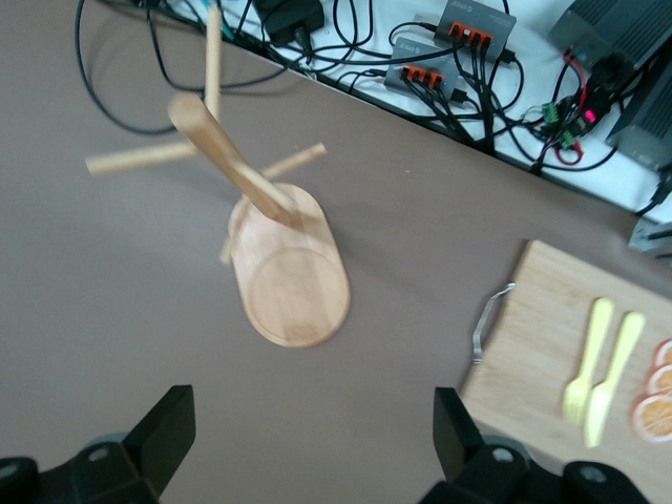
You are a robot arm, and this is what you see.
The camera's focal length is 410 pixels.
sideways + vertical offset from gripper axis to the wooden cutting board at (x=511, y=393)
Right by 223mm and down by 136mm.

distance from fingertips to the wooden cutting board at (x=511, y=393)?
~418mm.

